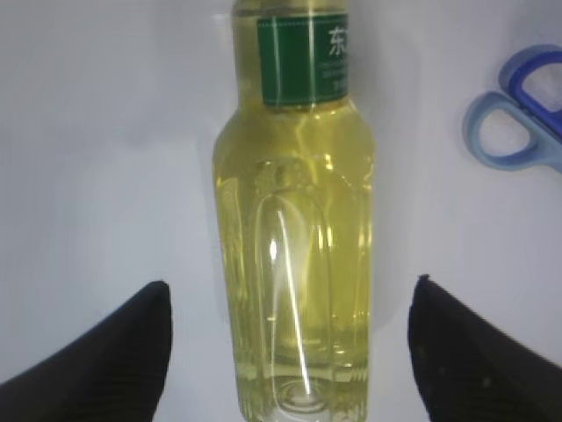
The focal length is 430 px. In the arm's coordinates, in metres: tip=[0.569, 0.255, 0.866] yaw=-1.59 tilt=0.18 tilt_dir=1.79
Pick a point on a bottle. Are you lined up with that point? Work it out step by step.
Bottle: pixel (293, 160)
Spot straight below the gripper: (307, 242)
Gap right in the picture ~ -0.006 m
Gap up in the picture ~ 0.032 m
Picture right, in the arm's axes = (cos(yaw), sin(yaw)) = (cos(-1.59), sin(-1.59)) = (-0.019, -1.000)
Picture up, in the arm's axes = (-sin(yaw), cos(yaw)) = (1.000, -0.019)
Move = gap right * picture right + gap up * picture up = -0.006 * (-0.019, -1.000) + 0.032 * (1.000, -0.019) = (0.032, 0.005) m
Goal = tip + move = (0.569, 0.255) + (0.032, 0.005) = (0.601, 0.260) m
Length of the move = sqrt(0.032**2 + 0.005**2) = 0.032 m
Lined up (within 0.02 m)? 0.032 >= 0.02, so no
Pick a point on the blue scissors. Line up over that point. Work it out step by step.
Blue scissors: pixel (543, 123)
Spot straight below the gripper: (307, 242)
Gap right in the picture ~ 0.087 m
Gap up in the picture ~ 0.035 m
Picture right, in the arm's axes = (cos(yaw), sin(yaw)) = (cos(-1.59), sin(-1.59)) = (-0.019, -1.000)
Picture up, in the arm's axes = (-sin(yaw), cos(yaw)) = (1.000, -0.019)
Move = gap right * picture right + gap up * picture up = 0.087 * (-0.019, -1.000) + 0.035 * (1.000, -0.019) = (0.033, -0.088) m
Goal = tip + move = (0.569, 0.255) + (0.033, -0.088) = (0.602, 0.167) m
Length of the move = sqrt(0.033**2 + (-0.088)**2) = 0.094 m
Lined up before moving (within 0.02 m)? 0.094 >= 0.02, so no
